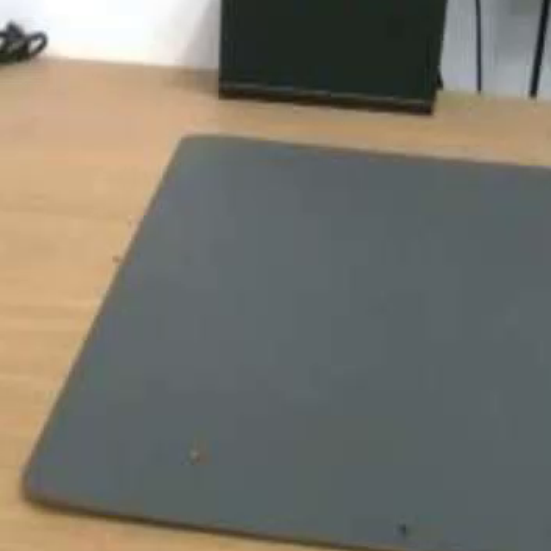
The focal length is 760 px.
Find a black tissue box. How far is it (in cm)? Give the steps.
Location: (333, 28)
Endpoints: (220, 21), (444, 39)
Span in the image = sqrt((444 - 220)^2 + (39 - 21)^2) = 225 px
True span: about 19.7 cm
Distance from the camera = focal length * true span / span in the image = 760 * 19.7 / 225 = 66.5 cm
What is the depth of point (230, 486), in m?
0.258
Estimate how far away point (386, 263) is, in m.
0.402
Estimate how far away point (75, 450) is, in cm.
26.9
